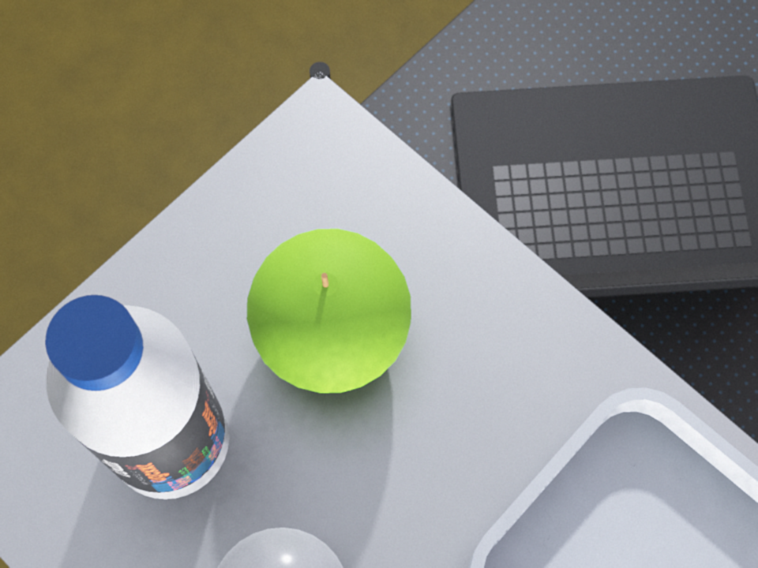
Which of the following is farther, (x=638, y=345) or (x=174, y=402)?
(x=638, y=345)

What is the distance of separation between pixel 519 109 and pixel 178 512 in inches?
34.51

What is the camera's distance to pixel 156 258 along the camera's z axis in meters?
0.561

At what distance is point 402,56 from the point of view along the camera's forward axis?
205.6 cm

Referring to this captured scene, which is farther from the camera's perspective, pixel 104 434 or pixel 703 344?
pixel 703 344

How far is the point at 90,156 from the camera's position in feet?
6.539

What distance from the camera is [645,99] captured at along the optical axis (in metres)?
1.311

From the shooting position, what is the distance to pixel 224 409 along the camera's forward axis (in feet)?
1.754

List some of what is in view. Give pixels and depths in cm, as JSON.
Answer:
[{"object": "laptop", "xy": [621, 180], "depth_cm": 127.6}]

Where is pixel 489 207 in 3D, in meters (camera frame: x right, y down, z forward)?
(0.119, -0.083, 1.267)

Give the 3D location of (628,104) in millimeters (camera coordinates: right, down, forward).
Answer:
(276, -199, 1309)

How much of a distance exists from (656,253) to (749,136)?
0.584ft

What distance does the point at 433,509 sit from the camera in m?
0.518

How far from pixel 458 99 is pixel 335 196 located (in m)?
0.767

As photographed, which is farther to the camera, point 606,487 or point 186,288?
point 186,288

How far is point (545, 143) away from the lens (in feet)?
4.241

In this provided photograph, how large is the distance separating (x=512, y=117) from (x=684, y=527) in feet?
2.768

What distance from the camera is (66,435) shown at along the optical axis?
531 mm
